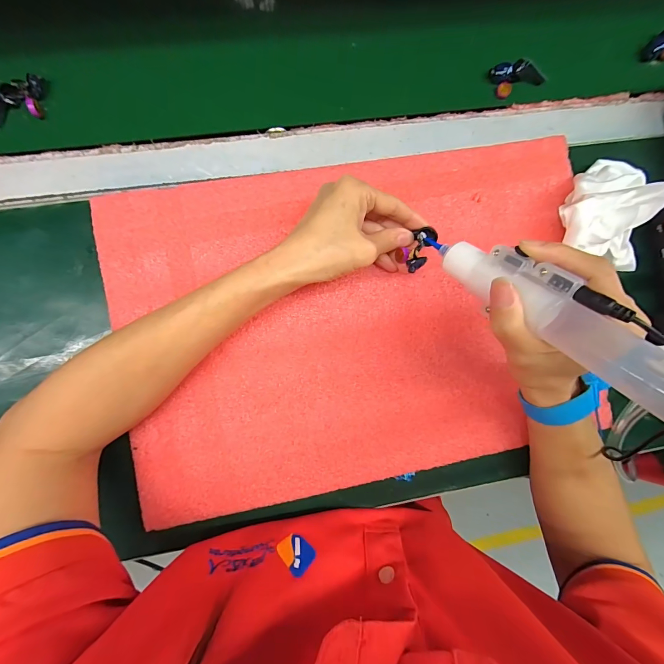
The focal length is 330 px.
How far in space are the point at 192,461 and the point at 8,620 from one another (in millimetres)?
125

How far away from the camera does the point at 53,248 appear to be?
26.6cm

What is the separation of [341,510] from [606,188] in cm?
33.5

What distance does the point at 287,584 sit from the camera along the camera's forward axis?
7.97 inches

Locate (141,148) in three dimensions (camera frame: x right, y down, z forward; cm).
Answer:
(-15.9, -15.3, 27.2)

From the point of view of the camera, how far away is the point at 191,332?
215 millimetres

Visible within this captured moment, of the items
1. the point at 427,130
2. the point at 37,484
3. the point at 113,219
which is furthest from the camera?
the point at 427,130

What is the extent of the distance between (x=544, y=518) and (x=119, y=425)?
360 mm

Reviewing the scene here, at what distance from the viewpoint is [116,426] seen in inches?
8.87

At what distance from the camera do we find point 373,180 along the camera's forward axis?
27.7 centimetres

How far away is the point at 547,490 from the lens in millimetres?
279

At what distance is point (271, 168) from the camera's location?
28.2cm

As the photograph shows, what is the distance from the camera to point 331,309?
0.901 feet

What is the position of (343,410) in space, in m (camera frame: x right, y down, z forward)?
(0.010, 0.066, 0.273)

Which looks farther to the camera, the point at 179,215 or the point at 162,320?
the point at 179,215

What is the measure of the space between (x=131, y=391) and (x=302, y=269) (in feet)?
0.45

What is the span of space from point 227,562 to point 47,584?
0.09 m

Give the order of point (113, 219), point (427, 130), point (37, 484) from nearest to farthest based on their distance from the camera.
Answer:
1. point (37, 484)
2. point (113, 219)
3. point (427, 130)

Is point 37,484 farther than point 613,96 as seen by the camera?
No

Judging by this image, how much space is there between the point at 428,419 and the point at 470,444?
44 millimetres

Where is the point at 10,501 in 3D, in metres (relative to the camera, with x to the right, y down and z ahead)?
(-0.185, 0.097, 0.188)

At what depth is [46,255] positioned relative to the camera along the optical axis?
264 millimetres

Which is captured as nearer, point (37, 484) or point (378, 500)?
point (37, 484)
